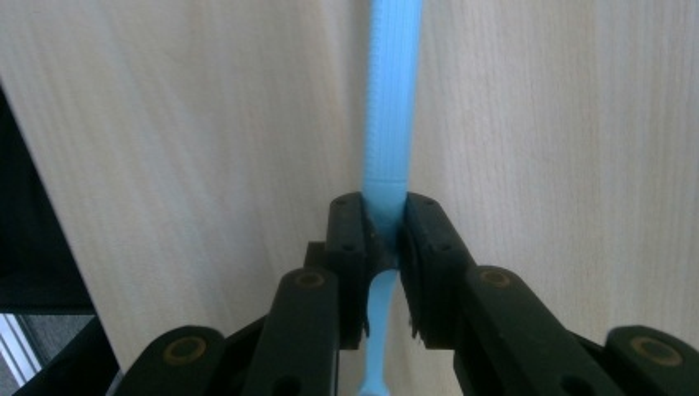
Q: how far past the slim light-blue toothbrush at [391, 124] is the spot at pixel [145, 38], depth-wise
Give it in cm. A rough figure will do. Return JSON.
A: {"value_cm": 3}
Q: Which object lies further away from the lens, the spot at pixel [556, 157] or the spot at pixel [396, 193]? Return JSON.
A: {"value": "spot at pixel [556, 157]"}
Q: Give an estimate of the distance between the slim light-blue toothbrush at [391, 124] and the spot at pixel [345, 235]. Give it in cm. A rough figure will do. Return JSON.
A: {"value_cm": 3}
